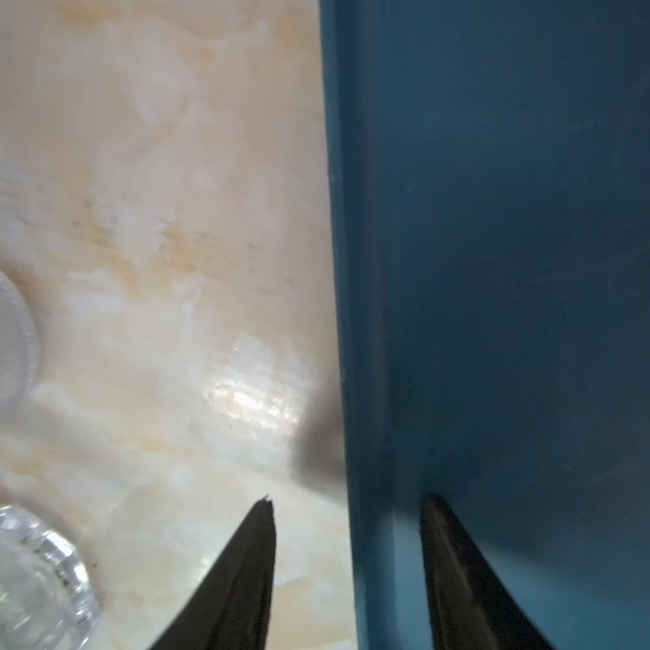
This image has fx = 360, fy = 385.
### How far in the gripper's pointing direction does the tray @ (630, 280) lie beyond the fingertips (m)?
0.012m

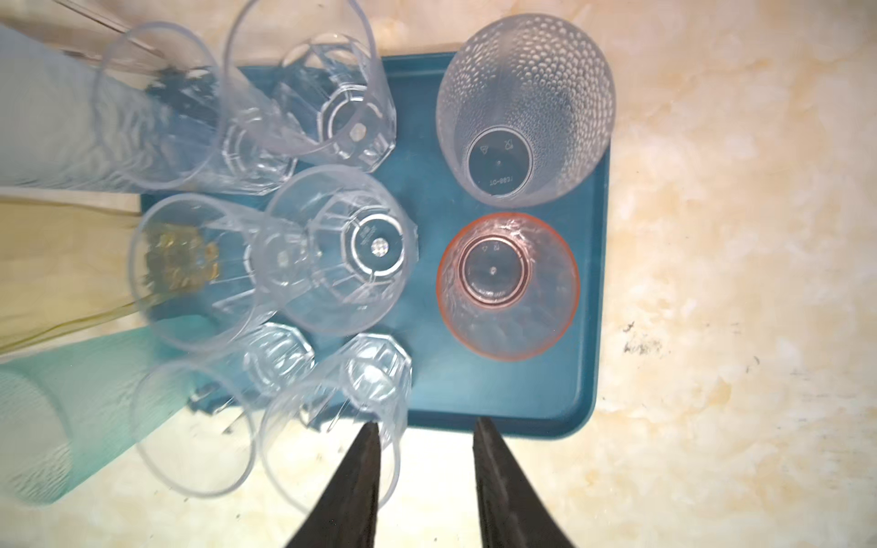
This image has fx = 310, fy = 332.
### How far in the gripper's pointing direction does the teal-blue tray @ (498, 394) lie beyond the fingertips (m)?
0.118m

